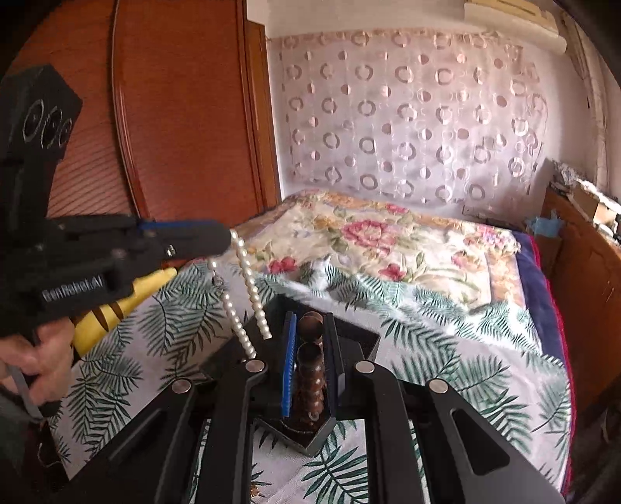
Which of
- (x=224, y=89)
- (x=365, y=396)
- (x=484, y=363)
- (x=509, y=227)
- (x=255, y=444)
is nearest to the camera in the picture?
(x=365, y=396)

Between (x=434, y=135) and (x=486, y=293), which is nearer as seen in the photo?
(x=486, y=293)

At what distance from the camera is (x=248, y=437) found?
2.05 inches

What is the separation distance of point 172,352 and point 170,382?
0.049 m

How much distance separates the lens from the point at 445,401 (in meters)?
0.055

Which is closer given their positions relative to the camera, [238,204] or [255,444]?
[255,444]

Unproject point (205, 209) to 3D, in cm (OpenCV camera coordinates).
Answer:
(-48.5, -24.4, 102.8)

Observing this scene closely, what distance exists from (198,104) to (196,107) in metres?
0.020

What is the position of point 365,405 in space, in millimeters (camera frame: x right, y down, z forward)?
(18, 45, 64)

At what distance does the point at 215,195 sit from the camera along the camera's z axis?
1057 millimetres

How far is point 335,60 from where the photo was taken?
1430mm

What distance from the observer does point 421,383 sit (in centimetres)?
21.3

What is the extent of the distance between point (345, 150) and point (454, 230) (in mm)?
1226

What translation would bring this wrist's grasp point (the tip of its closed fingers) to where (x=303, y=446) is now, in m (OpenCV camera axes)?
(-0.006, 0.097, 0.006)

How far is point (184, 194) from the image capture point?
0.899 m

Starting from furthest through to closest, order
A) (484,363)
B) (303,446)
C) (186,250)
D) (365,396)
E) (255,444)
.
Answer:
(484,363) > (255,444) > (303,446) > (186,250) > (365,396)

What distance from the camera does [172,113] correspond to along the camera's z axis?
70.7cm

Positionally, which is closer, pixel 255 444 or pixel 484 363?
pixel 255 444

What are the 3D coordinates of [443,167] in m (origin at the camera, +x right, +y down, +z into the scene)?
(1.049, -0.737, 1.557)

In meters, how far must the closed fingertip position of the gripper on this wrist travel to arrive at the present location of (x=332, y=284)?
0.602

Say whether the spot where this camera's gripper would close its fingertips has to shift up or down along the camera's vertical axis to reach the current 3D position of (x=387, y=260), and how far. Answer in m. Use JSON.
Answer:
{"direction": "up", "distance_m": 0.040}

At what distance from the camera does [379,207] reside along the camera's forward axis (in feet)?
4.217

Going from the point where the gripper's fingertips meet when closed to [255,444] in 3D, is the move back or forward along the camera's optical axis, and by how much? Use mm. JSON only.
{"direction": "forward", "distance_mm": 47}

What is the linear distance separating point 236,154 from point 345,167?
1.135 meters

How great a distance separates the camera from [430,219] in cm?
114.4

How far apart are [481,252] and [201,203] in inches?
50.66

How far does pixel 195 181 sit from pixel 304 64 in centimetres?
155.4
